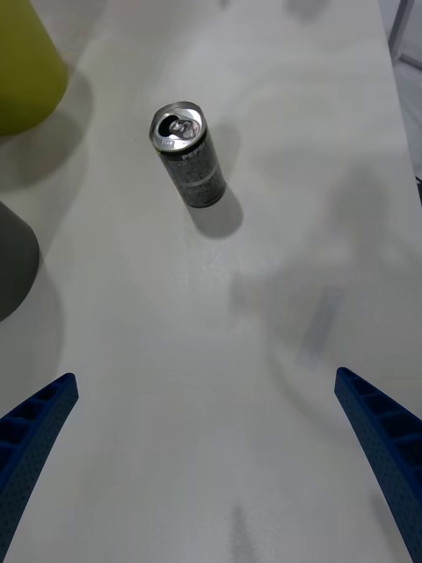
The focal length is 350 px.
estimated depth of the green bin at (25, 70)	17.0 in
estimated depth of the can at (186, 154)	11.9 in
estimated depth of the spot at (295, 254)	13.9 in
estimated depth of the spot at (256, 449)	12.1 in
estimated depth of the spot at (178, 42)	18.8 in
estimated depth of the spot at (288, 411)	12.2 in
